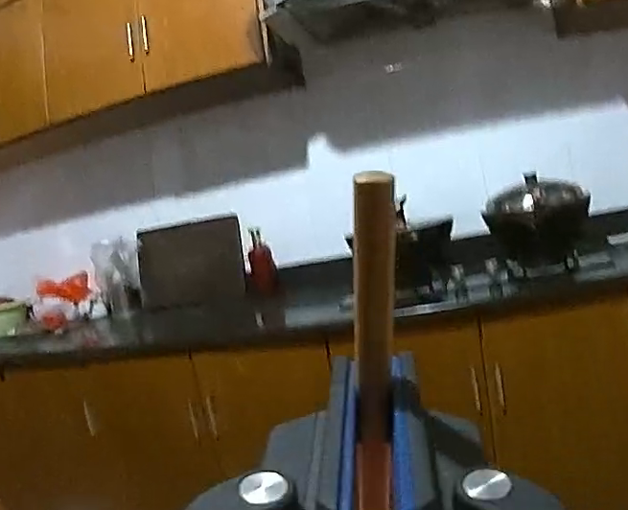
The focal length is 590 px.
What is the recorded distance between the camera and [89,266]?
2.270m

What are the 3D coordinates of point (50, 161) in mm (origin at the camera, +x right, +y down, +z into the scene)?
(-1122, -380, 2298)

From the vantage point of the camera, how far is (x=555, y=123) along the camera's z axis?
1.779 m

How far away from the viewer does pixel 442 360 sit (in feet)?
4.544

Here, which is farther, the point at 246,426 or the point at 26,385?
the point at 26,385

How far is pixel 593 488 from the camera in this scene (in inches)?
52.10

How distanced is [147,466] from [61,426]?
1.060 feet

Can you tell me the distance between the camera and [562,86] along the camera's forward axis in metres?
1.763

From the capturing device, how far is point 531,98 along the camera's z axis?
5.884ft

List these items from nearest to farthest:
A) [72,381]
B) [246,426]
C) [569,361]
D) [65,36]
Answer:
1. [569,361]
2. [246,426]
3. [72,381]
4. [65,36]

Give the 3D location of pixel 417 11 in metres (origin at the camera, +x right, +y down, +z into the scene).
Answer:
(0.312, -0.758, 1.702)

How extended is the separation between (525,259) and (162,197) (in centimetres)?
132.3

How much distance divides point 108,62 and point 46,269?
1006 millimetres

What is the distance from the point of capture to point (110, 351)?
161.9cm

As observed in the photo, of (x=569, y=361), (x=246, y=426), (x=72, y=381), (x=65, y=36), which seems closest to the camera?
(x=569, y=361)

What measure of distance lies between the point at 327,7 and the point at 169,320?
108.0 centimetres

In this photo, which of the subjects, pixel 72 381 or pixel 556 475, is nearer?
pixel 556 475

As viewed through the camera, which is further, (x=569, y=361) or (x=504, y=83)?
(x=504, y=83)

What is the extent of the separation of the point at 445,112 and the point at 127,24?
3.568 feet

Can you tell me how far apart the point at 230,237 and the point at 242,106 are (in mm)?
466

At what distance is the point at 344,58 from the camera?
1947 millimetres

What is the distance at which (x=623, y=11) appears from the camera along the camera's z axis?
1.498m

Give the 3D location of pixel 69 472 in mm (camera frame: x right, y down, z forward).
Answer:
(-809, 709, 1721)
